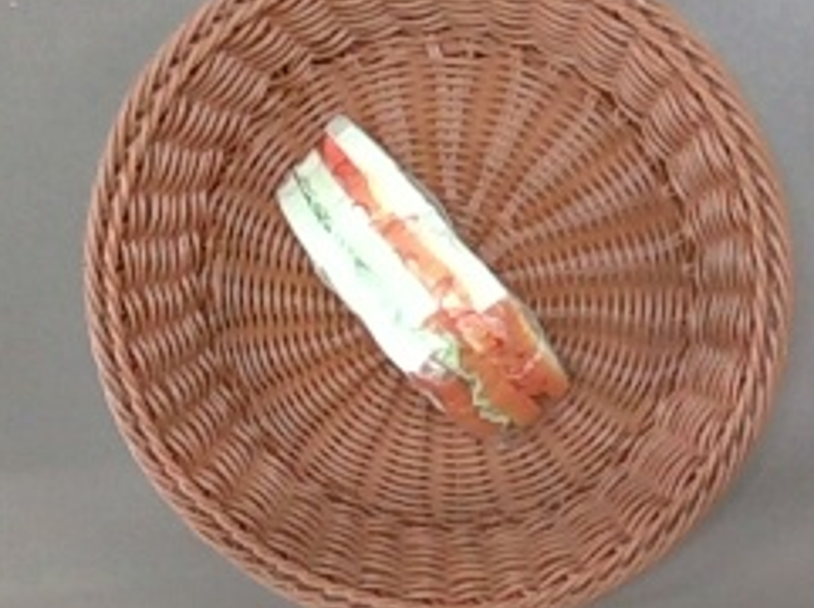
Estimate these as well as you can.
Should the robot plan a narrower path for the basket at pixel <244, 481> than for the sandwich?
no
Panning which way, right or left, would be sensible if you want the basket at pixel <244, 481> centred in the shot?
left
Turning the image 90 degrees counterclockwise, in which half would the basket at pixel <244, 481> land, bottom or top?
bottom
